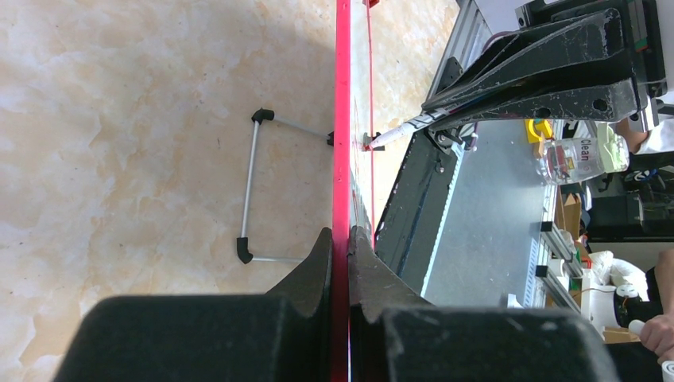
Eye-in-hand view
Question: Give me the difference in range between the spot at x=507, y=81 and the spot at x=85, y=336, the first being farther. [cm] Digits only.
Answer: 18.5

Question: What's the 3D distance the spot at x=85, y=336 to the spot at x=250, y=220 (cm)? Digits only.
Answer: 31.5

Question: Where along the depth axis is the spot at x=32, y=325, counting from the camera (cm)? Digits only.
Answer: 22.5

Question: Depth of the spot at x=250, y=220 from the viewer (cm)? Digits only.
Answer: 33.9

Question: please estimate depth for the spot at x=596, y=37
[cm] Digits only.
Answer: 17.0

